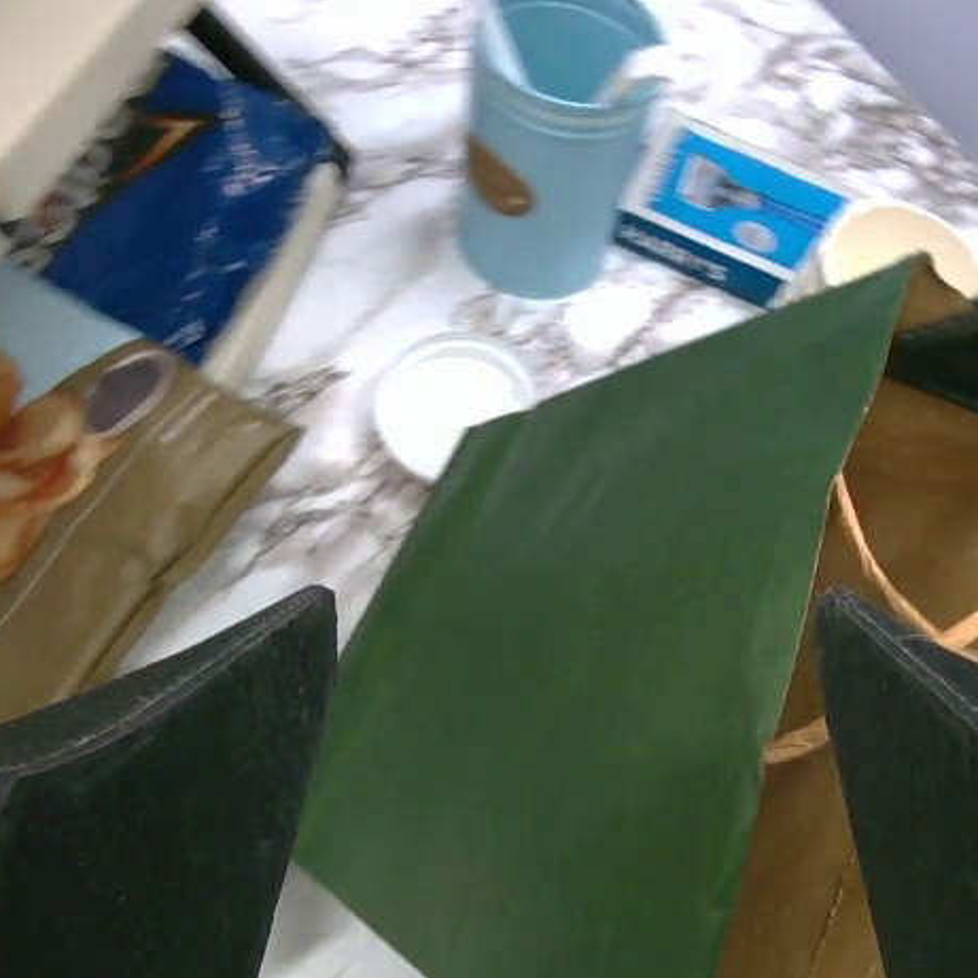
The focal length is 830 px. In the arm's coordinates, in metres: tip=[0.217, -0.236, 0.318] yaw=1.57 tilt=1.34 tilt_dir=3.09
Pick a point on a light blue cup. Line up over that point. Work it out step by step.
Light blue cup: pixel (535, 238)
Spot straight below the gripper: (467, 804)
Gap right in the image ≈ 0.014 m
Gap up in the image ≈ 0.314 m
Image right, in the arm's axes = (cos(yaw), sin(yaw)) = (cos(1.57), sin(1.57)) = (0.001, 1.000)
Image up, in the arm's axes = (-sin(yaw), cos(yaw)) = (-1.000, 0.001)
Move = gap right × image right + gap up × image up = 0.014 × (0.001, 1.000) + 0.314 × (-1.000, 0.001) = (-0.314, 0.014) m
Target = tip + move = (0.217, -0.236) + (-0.314, 0.014) = (-0.097, -0.222) m
Length of the move = √((-0.314)² + 0.014²) = 0.314 m
Already lined up (within 0.02 m)? 0.314 ≥ 0.02, so no
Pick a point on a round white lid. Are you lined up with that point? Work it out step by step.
Round white lid: pixel (457, 380)
Spot straight below the gripper: (467, 804)
Gap right in the image ≈ -0.024 m
Gap up in the image ≈ 0.232 m
Image right, in the arm's axes = (cos(yaw), sin(yaw)) = (cos(1.57), sin(1.57)) = (0.001, 1.000)
Image up, in the arm's axes = (-sin(yaw), cos(yaw)) = (-1.000, 0.001)
Move = gap right × image right + gap up × image up = -0.024 × (0.001, 1.000) + 0.232 × (-1.000, 0.001) = (-0.232, -0.024) m
Target = tip + move = (0.217, -0.236) + (-0.232, -0.024) = (-0.015, -0.260) m
Length of the move = √((-0.232)² + (-0.024)²) = 0.233 m
Lined up (within 0.02 m)? 0.233 ≥ 0.02, so no
